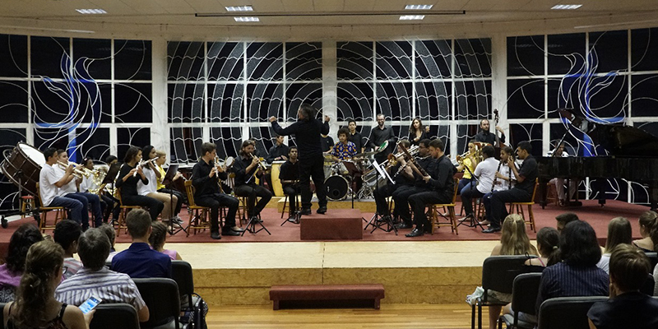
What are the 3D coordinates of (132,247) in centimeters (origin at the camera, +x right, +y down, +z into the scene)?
(-125, 53, 382)

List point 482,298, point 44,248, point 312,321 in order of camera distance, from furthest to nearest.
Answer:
point 312,321 > point 482,298 > point 44,248

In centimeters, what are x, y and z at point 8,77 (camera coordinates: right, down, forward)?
(-626, -170, 1180)

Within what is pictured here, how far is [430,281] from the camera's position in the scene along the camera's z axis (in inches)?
230

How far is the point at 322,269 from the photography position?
5.86 metres

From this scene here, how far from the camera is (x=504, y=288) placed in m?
4.17

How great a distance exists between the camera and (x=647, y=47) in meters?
11.9

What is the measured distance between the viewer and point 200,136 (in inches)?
516

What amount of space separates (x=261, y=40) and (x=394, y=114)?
10.9ft

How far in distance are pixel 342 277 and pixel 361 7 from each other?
6.83 m

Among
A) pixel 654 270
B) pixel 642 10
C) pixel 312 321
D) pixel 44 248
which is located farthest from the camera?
pixel 642 10

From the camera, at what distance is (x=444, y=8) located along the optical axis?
11.4 meters

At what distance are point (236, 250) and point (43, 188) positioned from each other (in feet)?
9.98

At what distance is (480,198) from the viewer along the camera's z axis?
9031mm

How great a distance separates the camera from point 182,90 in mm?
13062

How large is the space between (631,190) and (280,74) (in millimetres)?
7631

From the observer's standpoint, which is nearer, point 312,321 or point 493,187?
point 312,321

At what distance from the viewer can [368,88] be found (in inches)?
520

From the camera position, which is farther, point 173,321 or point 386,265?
point 386,265

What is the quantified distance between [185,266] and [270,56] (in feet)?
32.1

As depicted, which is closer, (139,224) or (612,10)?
(139,224)

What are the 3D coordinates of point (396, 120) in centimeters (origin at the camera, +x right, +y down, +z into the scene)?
(148, -96, 1317)

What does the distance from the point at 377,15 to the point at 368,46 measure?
1370 mm
